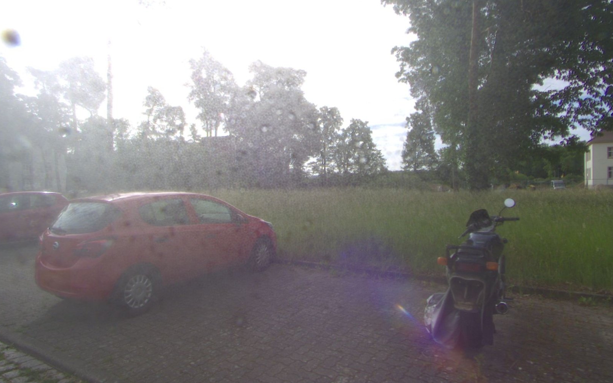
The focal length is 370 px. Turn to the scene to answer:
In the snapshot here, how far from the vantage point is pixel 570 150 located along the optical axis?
25089 mm

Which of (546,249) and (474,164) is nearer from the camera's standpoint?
(546,249)

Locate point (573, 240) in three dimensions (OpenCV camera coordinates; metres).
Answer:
(4.11, 0.73, 5.92)

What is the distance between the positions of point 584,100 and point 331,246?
23128 mm

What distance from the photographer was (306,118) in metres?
52.1

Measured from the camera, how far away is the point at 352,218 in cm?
826

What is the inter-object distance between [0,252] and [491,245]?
1096 centimetres

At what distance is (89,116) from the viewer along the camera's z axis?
65979mm

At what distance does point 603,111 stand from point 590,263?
22.4m

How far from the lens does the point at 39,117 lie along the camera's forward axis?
68.1 m

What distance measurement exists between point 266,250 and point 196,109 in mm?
51989

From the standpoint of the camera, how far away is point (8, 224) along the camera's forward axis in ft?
31.7

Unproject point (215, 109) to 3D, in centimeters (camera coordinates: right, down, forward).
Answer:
(-1185, -1015, 4800)

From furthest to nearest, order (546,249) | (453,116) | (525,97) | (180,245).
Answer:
(453,116) → (525,97) → (546,249) → (180,245)

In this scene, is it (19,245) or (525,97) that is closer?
(19,245)

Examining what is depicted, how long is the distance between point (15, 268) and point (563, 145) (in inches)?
1134

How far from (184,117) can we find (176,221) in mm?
74778

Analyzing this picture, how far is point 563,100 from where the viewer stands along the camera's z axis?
79.3 feet

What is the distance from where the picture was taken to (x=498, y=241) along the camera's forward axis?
158 inches

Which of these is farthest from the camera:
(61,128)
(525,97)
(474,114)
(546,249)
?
(61,128)

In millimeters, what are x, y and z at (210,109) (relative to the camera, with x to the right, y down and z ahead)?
(-12390, -10103, 47646)

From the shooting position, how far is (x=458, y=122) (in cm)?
2506
